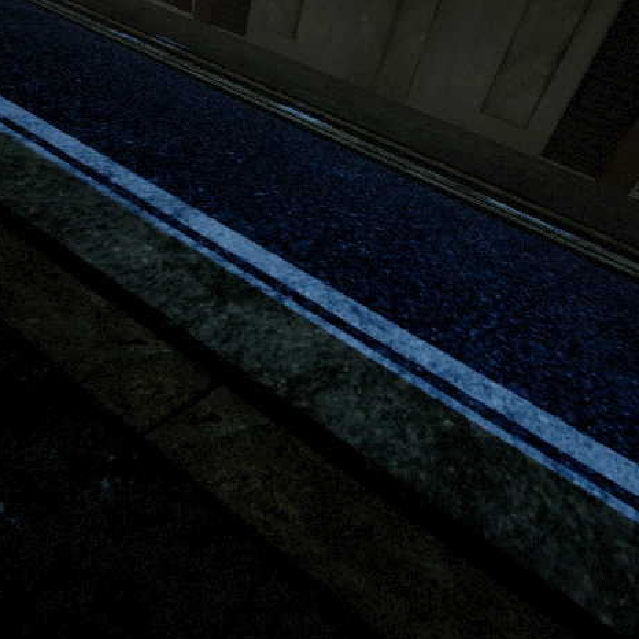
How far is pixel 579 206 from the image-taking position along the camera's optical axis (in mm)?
5473

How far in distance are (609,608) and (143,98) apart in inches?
171

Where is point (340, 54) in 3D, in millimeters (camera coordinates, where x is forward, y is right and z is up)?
(10036, 493, 6102)

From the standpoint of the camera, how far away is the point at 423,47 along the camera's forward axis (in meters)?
9.01

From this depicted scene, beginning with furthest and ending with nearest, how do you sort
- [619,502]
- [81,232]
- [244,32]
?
[244,32] > [81,232] > [619,502]

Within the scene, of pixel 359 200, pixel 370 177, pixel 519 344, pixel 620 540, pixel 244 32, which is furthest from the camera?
pixel 244 32

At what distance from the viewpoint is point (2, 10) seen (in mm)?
5118

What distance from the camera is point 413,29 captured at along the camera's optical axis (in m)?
8.99

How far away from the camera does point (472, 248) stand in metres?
3.02

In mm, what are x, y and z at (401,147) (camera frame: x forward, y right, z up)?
(5335, 1001, 2110)

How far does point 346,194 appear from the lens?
3.21 m

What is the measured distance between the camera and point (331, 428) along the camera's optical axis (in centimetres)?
133

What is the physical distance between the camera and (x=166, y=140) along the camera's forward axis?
9.89ft

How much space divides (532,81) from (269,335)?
9185 millimetres

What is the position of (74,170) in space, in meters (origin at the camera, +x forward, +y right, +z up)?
(2.21, -1.22, 0.74)

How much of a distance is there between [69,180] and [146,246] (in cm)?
66

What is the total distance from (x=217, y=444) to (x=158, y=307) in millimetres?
661

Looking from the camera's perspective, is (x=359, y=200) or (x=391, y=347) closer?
(x=391, y=347)

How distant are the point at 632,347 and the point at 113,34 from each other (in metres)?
7.07

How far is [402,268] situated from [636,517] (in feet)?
4.87

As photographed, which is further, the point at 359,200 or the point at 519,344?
the point at 359,200

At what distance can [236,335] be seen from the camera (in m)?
1.55
